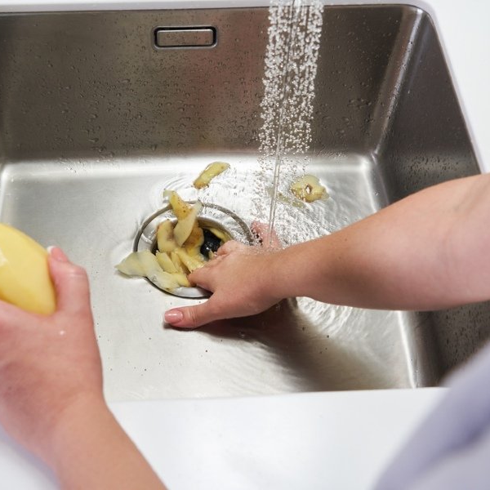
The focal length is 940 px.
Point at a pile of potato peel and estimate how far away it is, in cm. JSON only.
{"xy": [174, 247], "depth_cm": 90.2}
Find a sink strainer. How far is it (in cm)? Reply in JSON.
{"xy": [204, 220], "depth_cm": 92.6}
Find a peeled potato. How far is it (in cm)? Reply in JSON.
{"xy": [5, 265], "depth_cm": 60.8}
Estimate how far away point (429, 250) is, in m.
0.673
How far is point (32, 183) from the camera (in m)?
0.944
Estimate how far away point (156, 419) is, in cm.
64.0
